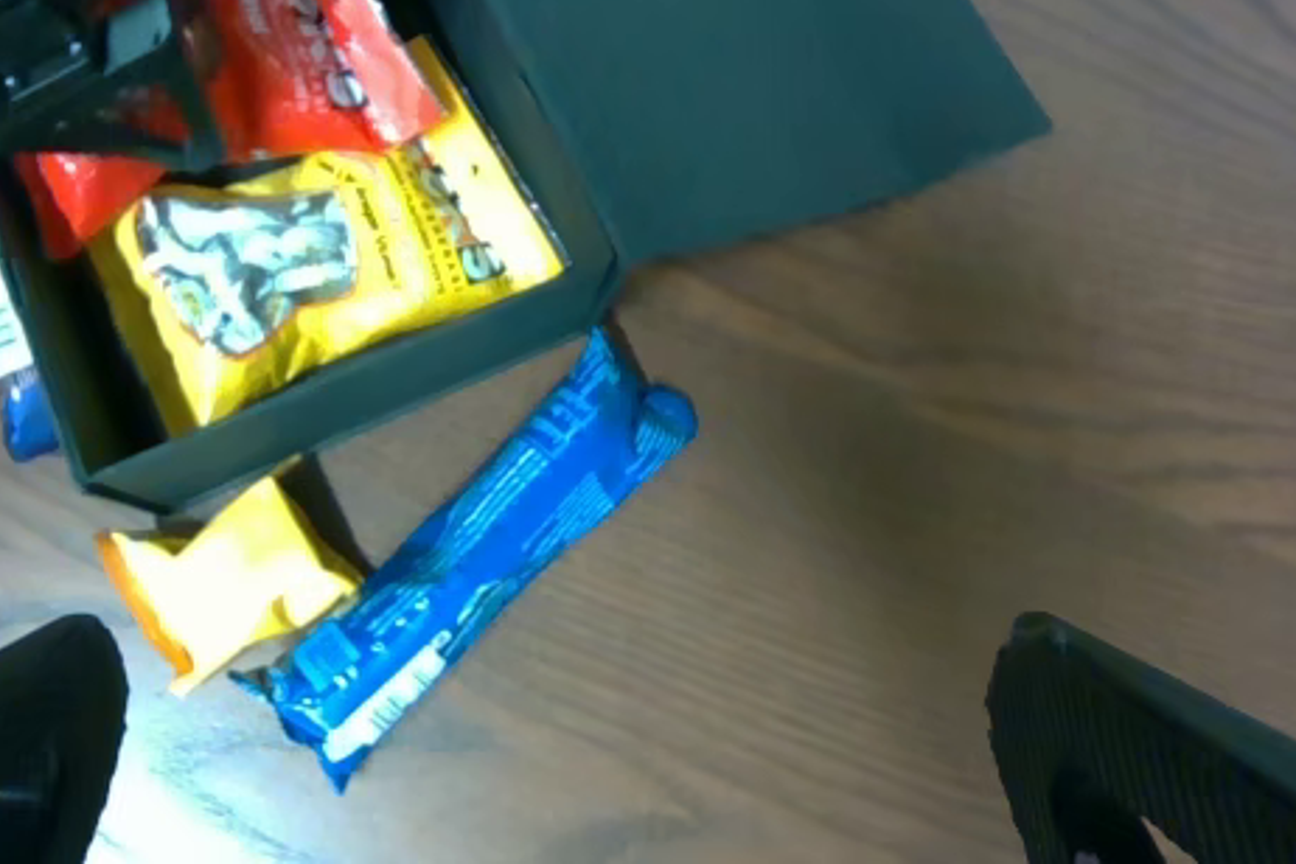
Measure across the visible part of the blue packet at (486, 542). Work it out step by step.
Real size ~ 17.0 cm
Opposite edges: (288, 734), (647, 387)
Size in the image = sqrt((647 - 288)**2 + (734 - 387)**2) = 499 px
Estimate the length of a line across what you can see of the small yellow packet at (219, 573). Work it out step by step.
Real size ~ 6.5 cm
Opposite edges: (135, 619), (306, 527)
Size in the image = sqrt((306 - 135)**2 + (619 - 527)**2) = 194 px
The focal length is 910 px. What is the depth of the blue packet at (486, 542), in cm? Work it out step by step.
Depth = focal length * real size / size in the image = 910 * 17.0 / 499 = 31.0 cm
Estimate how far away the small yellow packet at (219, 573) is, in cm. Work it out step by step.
Depth = focal length * real size / size in the image = 910 * 6.5 / 194 = 30.5 cm
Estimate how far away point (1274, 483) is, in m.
0.382
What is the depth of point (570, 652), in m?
0.339
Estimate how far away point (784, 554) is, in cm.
35.5
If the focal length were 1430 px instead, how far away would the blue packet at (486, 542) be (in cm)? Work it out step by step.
Depth = focal length * real size / size in the image = 1430 * 17.0 / 499 = 48.7 cm
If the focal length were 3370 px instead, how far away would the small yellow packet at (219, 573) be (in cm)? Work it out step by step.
Depth = focal length * real size / size in the image = 3370 * 6.5 / 194 = 112.9 cm
